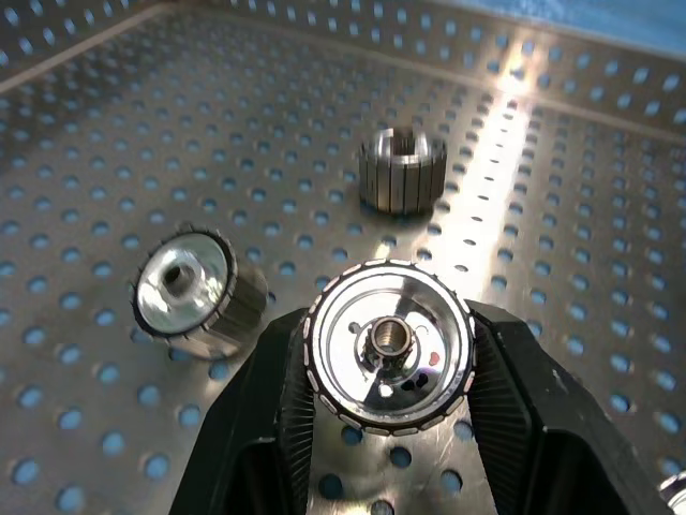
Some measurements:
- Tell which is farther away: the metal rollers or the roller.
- The roller.
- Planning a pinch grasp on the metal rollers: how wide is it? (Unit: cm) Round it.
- 4 cm.
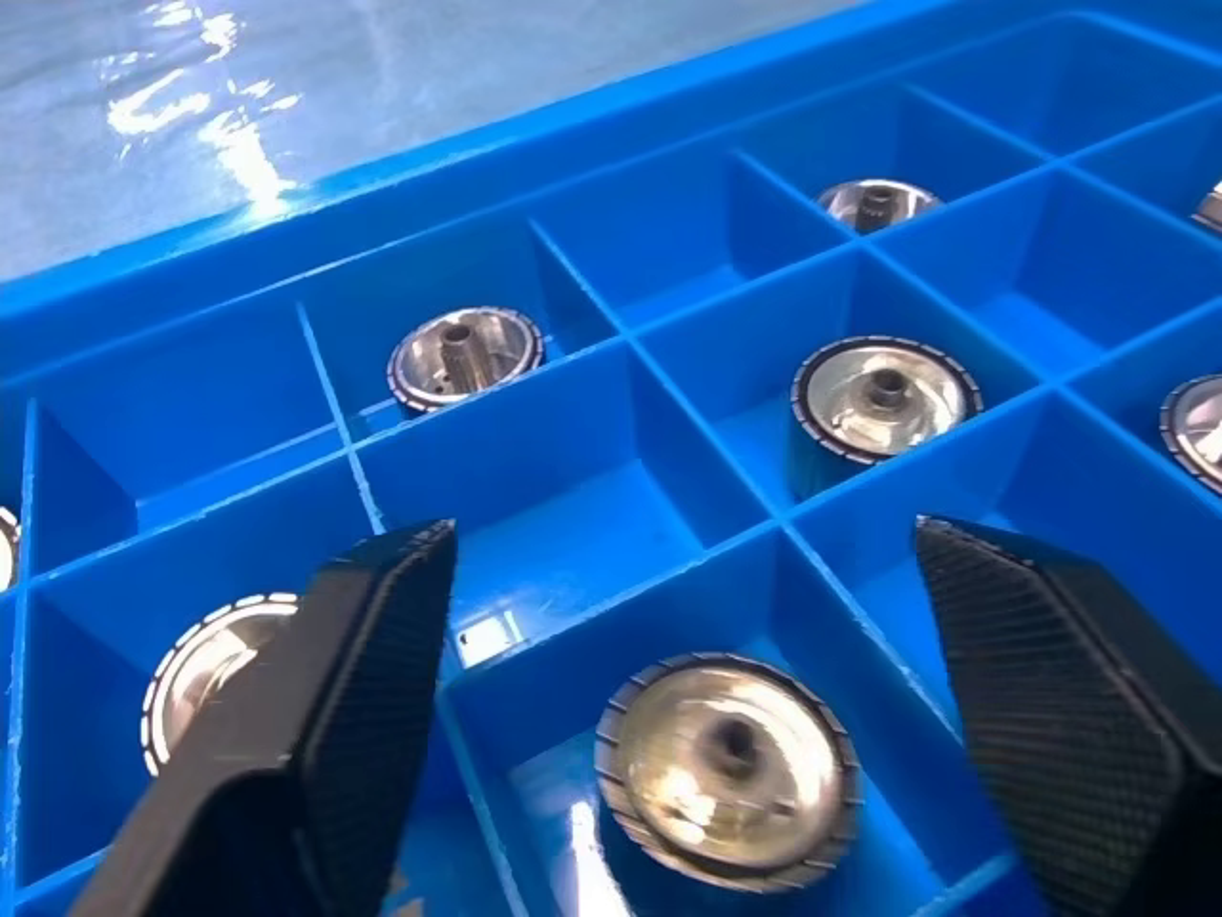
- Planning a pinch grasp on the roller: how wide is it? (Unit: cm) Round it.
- 4 cm.
